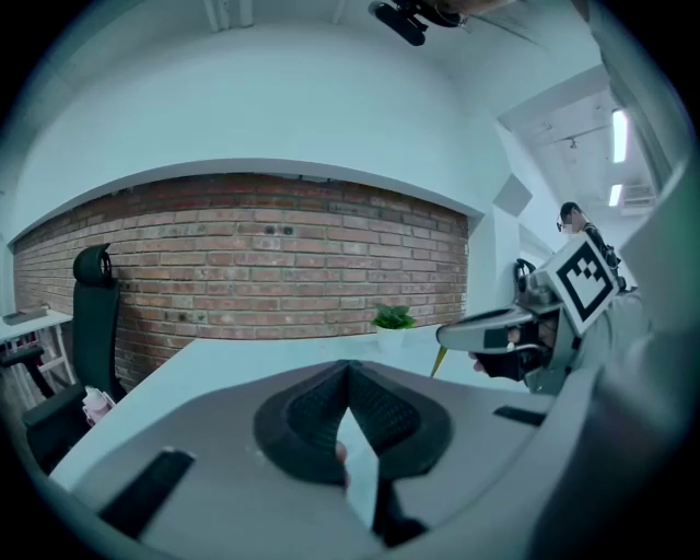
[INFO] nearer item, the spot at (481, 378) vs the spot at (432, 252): the spot at (481, 378)
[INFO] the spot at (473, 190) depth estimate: 0.76 meters
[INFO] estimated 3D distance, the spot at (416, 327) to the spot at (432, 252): 0.42 meters
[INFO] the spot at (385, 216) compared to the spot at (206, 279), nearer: the spot at (206, 279)
